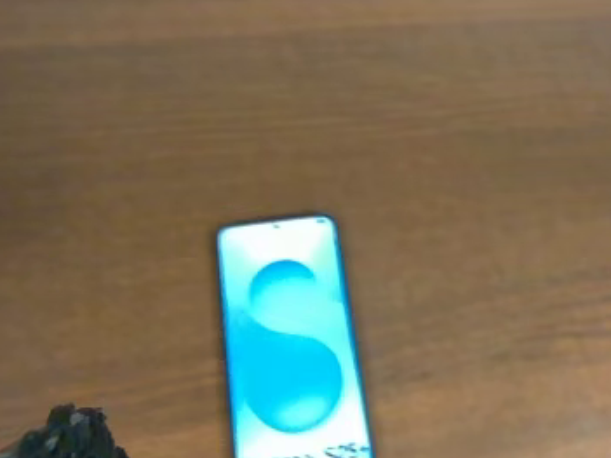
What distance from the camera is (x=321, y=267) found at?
13.90 inches

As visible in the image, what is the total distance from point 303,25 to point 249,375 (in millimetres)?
266

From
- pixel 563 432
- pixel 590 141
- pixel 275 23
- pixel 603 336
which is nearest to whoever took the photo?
pixel 563 432

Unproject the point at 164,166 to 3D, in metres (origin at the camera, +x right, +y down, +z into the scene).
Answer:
(-0.091, -0.041, 0.389)

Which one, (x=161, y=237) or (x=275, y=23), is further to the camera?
(x=275, y=23)

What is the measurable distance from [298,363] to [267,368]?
0.71 inches

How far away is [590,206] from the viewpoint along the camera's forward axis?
1.238 ft

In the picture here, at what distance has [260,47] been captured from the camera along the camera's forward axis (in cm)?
43.0

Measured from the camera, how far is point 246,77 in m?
0.419

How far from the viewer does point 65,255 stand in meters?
0.363

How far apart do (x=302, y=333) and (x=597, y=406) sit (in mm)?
186

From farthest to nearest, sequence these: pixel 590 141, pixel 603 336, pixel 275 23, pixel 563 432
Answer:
pixel 275 23 > pixel 590 141 > pixel 603 336 > pixel 563 432

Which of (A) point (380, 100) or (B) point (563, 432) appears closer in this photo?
(B) point (563, 432)

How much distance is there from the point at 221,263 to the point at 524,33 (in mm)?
302

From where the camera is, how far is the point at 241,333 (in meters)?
0.337

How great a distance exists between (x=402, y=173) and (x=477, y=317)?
11.1 centimetres

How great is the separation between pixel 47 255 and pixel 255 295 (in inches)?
5.01

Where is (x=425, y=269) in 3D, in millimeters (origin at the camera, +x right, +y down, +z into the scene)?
(78, 26, 358)

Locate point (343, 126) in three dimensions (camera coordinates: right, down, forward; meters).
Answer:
(0.028, -0.073, 0.403)

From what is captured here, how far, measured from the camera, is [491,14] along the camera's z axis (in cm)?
44.7

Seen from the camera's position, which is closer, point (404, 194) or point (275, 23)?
point (404, 194)

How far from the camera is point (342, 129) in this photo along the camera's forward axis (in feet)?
1.316

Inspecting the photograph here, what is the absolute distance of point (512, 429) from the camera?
0.317m
